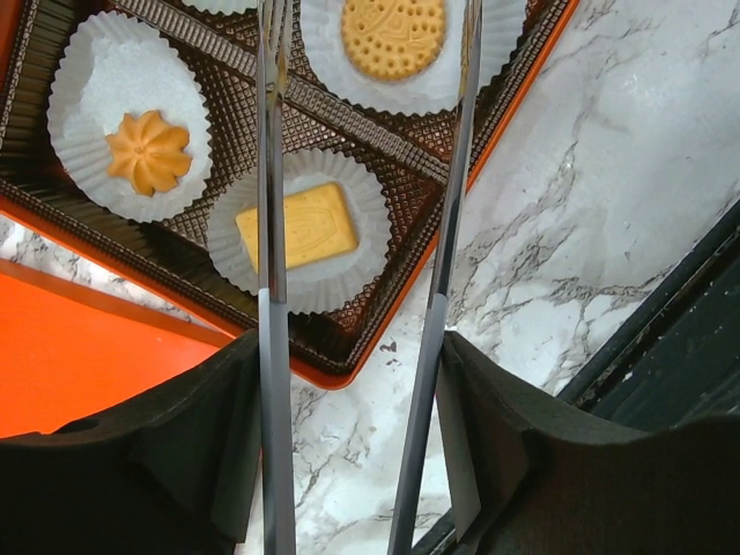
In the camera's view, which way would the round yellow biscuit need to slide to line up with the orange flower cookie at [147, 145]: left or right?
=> left
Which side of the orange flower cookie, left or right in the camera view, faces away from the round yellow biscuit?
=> left
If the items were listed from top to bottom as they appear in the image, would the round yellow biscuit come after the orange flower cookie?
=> no
